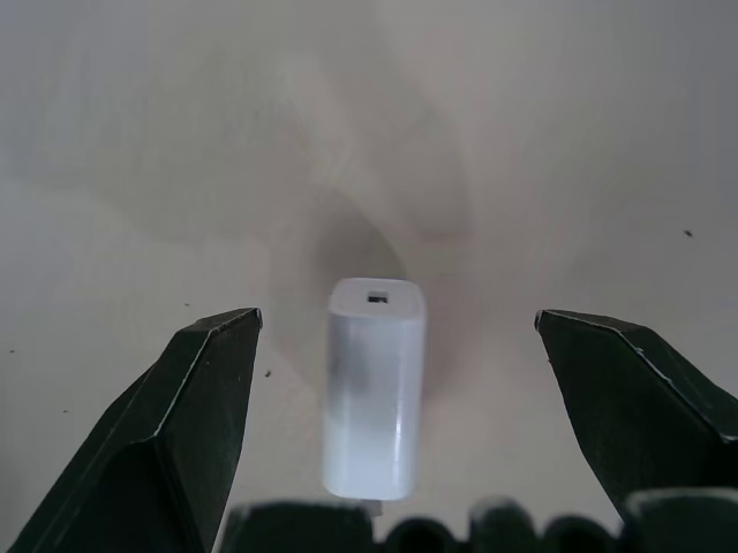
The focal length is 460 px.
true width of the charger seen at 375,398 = 2.2 centimeters
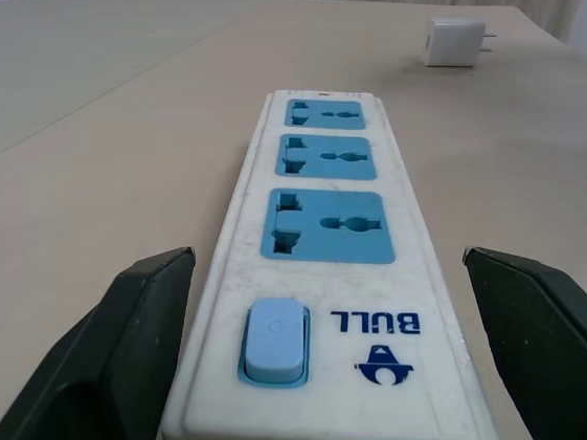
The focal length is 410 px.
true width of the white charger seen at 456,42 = 4.7 centimeters
